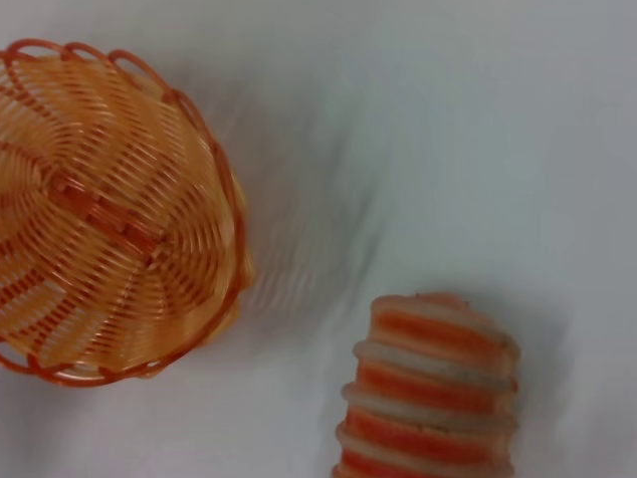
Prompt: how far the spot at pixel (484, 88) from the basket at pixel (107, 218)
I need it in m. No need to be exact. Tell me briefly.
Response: Straight line: 0.18 m.

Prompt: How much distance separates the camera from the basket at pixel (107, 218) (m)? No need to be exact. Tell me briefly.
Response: Roughly 0.29 m.

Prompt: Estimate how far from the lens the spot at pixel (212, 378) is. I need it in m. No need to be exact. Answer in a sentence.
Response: I'd estimate 0.28 m.

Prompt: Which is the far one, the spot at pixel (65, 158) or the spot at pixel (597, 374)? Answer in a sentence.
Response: That's the spot at pixel (65, 158).

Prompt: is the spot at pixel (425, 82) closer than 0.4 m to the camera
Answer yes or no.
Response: yes

